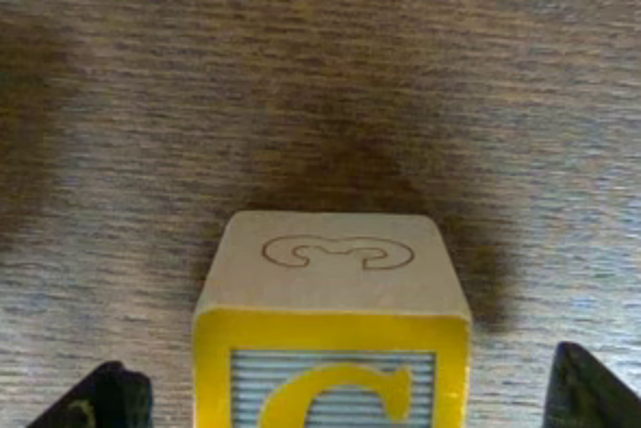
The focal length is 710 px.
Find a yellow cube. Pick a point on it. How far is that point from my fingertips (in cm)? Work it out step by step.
Where the fingertips would meet: at (316, 401), depth ≈ 9.5 cm
Yellow cube: at (333, 313), depth ≈ 8.0 cm
Ahead = object depth − fingertip depth = 8.0 − 9.5 = -1.5 cm
Right of the fingertips ≈ 0.2 cm
Down from the fingertips ≈ -1.5 cm
Total distance = √(ahead² + right² + down²) = √((-1.5)² + 0.2² + (-1.5)²) = 2.1 cm
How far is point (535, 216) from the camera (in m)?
0.112
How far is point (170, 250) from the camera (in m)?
0.114
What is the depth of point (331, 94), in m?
0.108
